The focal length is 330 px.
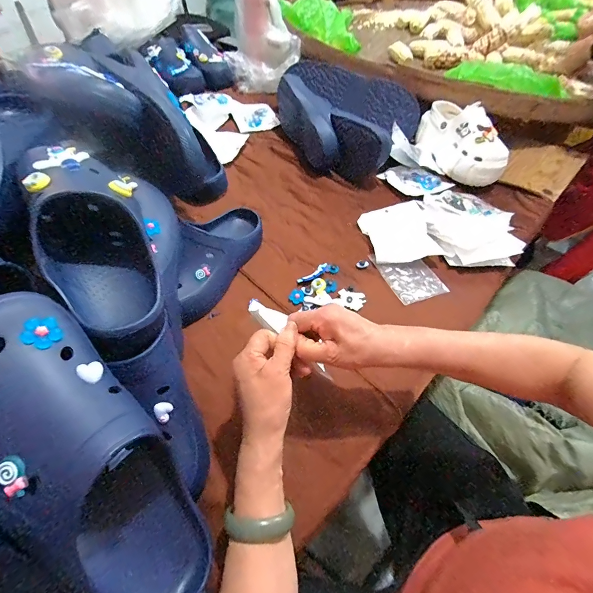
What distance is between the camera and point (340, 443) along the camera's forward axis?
406 mm

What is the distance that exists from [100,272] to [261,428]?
0.756ft

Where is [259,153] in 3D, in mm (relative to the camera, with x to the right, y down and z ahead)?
(-87, -339, 793)

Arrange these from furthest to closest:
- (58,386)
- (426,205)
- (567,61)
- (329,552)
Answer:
(567,61) → (426,205) → (329,552) → (58,386)

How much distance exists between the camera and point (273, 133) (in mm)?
859

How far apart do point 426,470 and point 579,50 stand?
3.653ft

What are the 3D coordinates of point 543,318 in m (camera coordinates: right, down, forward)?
(0.718, 0.063, 0.970)

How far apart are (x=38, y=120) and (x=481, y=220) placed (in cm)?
72.0

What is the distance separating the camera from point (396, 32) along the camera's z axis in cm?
126.8

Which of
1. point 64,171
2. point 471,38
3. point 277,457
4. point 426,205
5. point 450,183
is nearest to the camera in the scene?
point 277,457

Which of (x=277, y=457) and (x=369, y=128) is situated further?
(x=369, y=128)

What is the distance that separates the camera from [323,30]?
1.039 m

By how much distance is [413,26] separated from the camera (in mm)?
1243

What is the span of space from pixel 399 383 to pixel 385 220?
323 mm

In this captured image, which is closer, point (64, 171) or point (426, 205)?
point (64, 171)

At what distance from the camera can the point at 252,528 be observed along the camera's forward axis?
295mm

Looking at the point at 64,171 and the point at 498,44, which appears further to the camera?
the point at 498,44

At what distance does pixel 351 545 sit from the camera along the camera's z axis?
1.619 ft

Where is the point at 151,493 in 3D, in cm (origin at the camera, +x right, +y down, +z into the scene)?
(-12.7, 17.3, 29.2)

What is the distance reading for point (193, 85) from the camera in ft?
3.109

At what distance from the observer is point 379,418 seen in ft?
1.413

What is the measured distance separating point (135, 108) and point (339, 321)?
0.442m

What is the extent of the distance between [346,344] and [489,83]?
2.696ft
